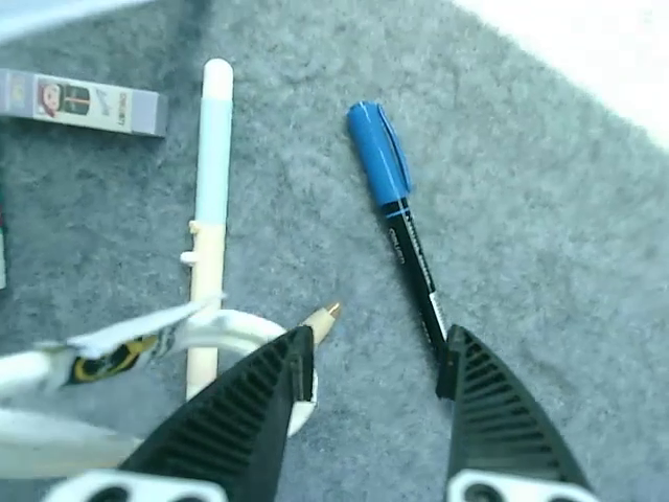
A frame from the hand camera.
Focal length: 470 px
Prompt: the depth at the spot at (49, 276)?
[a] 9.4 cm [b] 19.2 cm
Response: b

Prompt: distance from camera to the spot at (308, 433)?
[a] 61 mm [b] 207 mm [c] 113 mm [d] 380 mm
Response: b

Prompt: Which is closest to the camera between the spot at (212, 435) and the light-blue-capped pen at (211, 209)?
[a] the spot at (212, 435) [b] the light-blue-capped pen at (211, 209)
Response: a

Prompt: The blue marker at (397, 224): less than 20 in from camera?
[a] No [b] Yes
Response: b

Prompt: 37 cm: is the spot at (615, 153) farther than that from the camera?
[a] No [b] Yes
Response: a

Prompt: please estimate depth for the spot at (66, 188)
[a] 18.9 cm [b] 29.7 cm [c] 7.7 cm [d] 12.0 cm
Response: a

